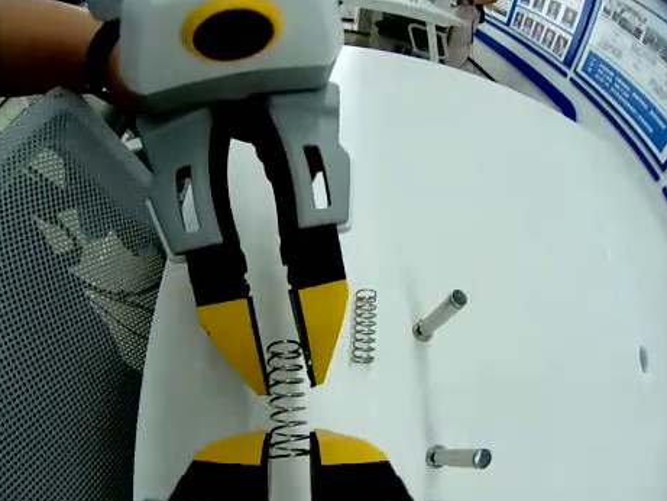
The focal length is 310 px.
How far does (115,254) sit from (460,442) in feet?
0.98

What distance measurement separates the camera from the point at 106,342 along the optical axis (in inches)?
6.69

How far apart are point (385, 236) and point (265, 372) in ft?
0.58

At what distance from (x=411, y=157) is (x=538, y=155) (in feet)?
0.96

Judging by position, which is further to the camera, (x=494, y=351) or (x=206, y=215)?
(x=494, y=351)

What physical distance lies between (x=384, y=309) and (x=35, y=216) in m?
0.26

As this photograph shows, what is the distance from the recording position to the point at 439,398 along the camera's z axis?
0.19 metres

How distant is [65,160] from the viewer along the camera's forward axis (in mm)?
149

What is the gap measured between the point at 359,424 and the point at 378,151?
27.9 centimetres

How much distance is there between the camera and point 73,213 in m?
0.16

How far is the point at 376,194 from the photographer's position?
0.963ft

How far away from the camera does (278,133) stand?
0.374ft

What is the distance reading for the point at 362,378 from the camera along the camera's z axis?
0.632 ft

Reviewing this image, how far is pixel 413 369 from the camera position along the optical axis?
0.20 m

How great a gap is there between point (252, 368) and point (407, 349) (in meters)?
0.13

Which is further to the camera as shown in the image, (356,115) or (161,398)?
(356,115)

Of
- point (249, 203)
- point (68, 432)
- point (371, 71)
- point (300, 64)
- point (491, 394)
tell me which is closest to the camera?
point (300, 64)

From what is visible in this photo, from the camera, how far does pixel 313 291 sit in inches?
4.57

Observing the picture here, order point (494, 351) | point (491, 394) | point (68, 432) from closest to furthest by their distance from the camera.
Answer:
point (68, 432)
point (491, 394)
point (494, 351)

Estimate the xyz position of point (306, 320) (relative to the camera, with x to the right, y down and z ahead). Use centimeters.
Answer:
(-1.1, 2.7, 11.6)

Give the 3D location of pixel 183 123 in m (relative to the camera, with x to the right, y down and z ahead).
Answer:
(-0.057, -0.052, 0.103)

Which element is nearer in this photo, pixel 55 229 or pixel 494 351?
pixel 55 229

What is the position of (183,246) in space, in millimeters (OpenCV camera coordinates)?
(-56, -2, 104)
